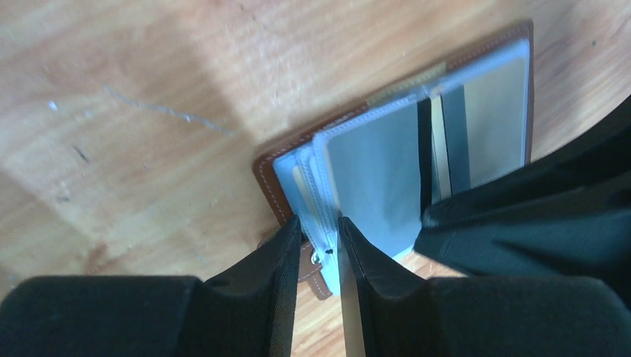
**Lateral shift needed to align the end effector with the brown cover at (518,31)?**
10.0cm right.

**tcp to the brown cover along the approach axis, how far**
Approx. 8.4cm.

